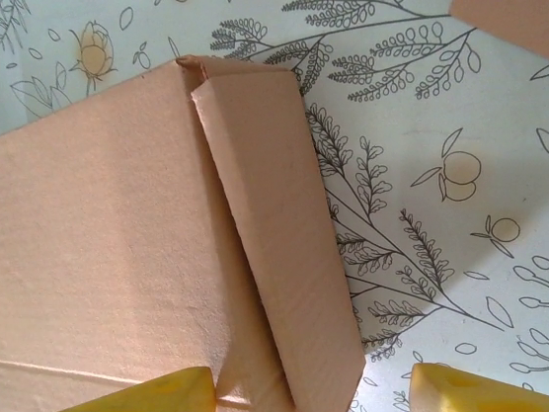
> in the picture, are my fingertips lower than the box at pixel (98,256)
Yes.
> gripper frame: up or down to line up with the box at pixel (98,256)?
It's up in the gripper's frame.
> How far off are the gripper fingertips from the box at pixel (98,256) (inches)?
Distance is 2.6 inches.
